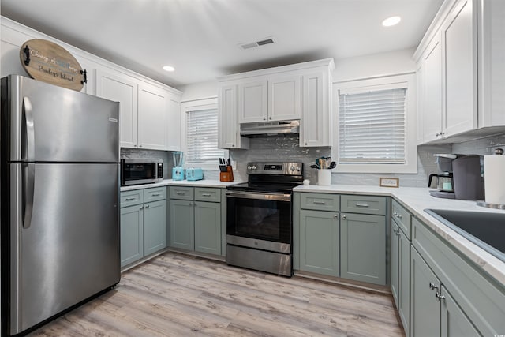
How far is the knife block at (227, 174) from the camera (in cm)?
333.8
